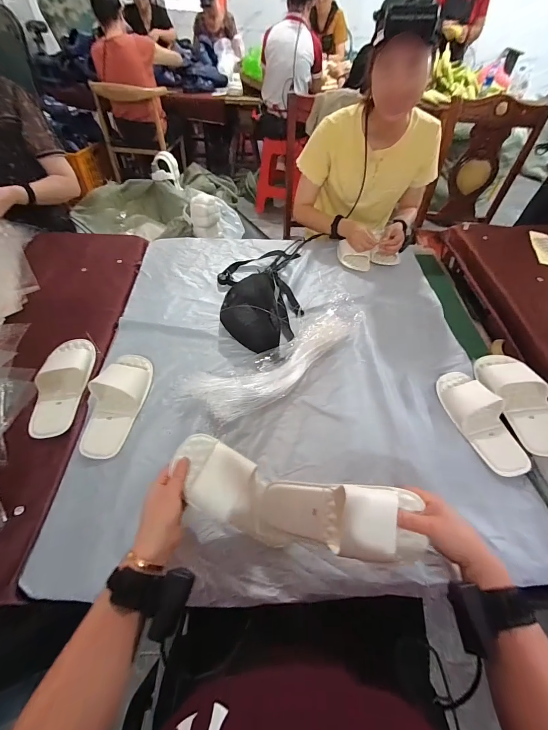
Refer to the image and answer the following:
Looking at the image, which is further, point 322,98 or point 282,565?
point 322,98

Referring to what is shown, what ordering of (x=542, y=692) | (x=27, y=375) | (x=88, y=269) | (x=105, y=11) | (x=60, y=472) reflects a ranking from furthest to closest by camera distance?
1. (x=105, y=11)
2. (x=88, y=269)
3. (x=27, y=375)
4. (x=60, y=472)
5. (x=542, y=692)

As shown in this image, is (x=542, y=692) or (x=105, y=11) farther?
(x=105, y=11)

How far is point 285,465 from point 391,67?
37.08 inches

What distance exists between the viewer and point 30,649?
20.94 inches

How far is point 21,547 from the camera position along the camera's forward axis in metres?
0.487

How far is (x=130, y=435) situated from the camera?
23.72 inches

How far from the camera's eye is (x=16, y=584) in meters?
0.462

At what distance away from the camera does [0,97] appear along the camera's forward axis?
38.23 inches

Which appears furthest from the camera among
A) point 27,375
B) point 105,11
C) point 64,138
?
point 64,138

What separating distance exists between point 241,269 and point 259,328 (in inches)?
12.01

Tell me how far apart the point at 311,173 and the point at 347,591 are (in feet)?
3.688

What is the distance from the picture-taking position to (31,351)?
68.4 cm

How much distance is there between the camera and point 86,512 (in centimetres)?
52.6

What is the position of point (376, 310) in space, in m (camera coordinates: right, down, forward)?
(0.281, -0.148, 0.852)

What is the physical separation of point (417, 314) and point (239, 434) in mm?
582

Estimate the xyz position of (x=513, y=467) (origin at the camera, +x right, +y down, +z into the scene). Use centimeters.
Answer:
(45.3, 19.4, 58.8)

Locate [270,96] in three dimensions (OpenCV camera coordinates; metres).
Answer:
(-0.024, -1.732, 2.008)

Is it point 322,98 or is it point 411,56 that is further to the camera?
point 322,98

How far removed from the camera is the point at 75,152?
2136 mm

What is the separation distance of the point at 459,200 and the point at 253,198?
1.613 metres

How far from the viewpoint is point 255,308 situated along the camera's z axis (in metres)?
0.748

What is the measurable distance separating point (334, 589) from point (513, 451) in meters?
0.432
